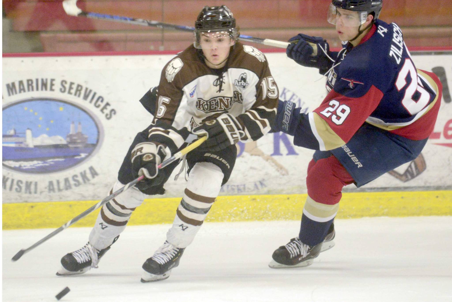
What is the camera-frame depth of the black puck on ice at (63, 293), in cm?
1512.0
